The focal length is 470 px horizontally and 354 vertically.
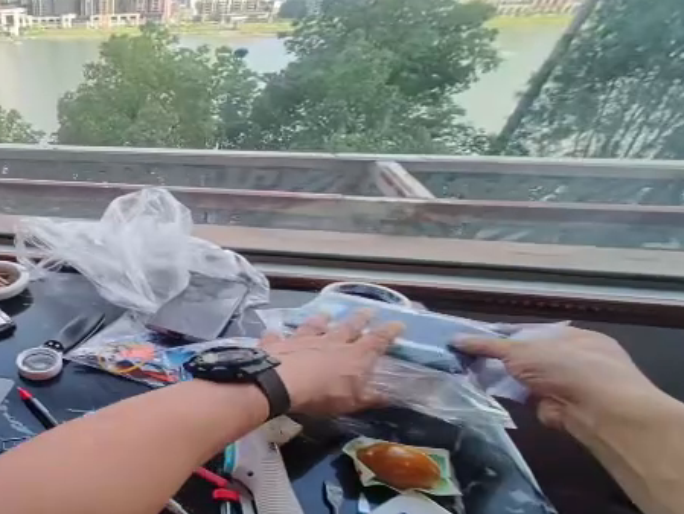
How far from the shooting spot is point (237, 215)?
81.8cm

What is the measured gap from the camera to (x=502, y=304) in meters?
0.76

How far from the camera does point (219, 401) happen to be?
0.25m

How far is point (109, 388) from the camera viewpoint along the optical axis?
415 millimetres

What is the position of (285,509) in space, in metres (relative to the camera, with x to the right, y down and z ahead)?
(-0.023, 0.222, 0.324)

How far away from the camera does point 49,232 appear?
0.52 m

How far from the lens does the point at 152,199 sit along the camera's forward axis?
0.52 meters

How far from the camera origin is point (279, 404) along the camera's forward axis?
0.984 ft

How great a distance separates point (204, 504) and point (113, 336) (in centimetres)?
23.0

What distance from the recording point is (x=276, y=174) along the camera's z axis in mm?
1148

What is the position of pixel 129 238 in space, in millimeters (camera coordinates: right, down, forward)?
(-213, -38, 526)

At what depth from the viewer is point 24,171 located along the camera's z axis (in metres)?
0.97

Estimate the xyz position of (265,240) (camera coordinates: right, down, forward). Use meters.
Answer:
(-0.102, -0.038, 0.798)
